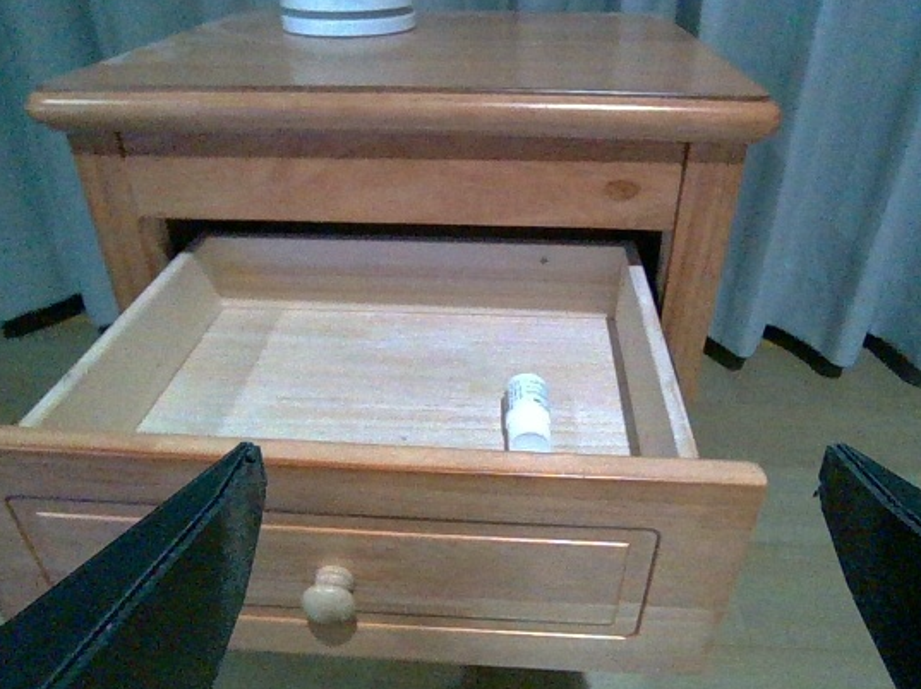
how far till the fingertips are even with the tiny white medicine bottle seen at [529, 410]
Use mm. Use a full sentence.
Along where the gripper points, the separation between its tips and the tiny white medicine bottle seen at [529, 410] is 233 mm.
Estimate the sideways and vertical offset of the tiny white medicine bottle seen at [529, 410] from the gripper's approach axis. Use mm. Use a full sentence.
The sideways and vertical offset from the gripper's axis to the tiny white medicine bottle seen at [529, 410] is 18 mm right and 170 mm down.
